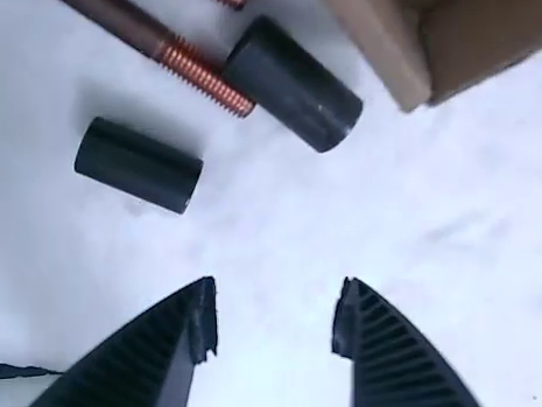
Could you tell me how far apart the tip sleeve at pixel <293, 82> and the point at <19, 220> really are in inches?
4 inches.
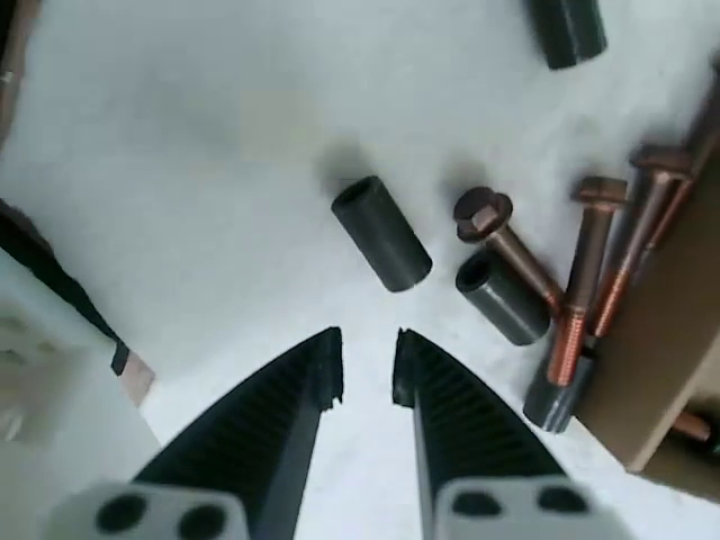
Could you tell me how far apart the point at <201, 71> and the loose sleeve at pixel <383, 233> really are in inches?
3 inches.
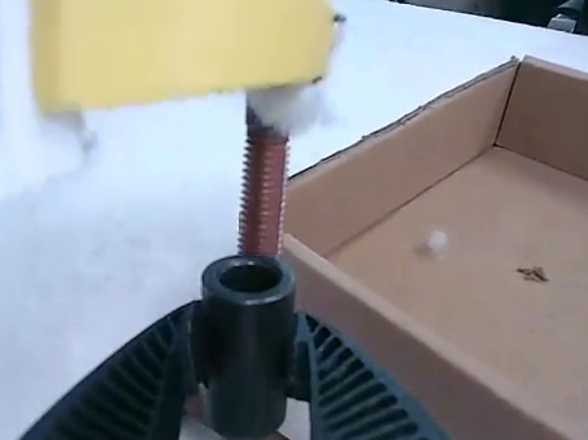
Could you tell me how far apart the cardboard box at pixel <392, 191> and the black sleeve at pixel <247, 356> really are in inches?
5 inches.
